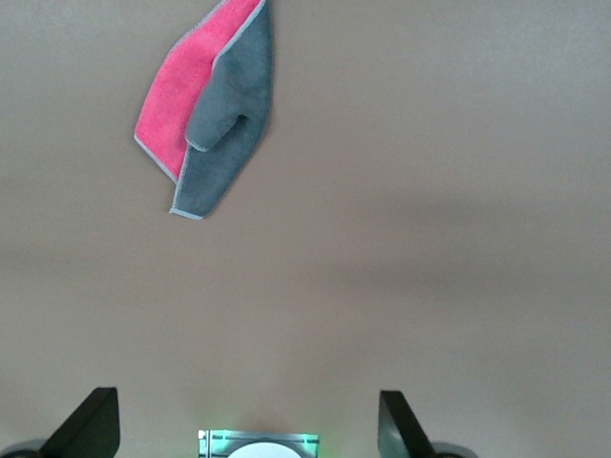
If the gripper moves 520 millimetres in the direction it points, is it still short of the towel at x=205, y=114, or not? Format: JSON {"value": false}
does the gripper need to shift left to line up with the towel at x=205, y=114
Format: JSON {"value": true}
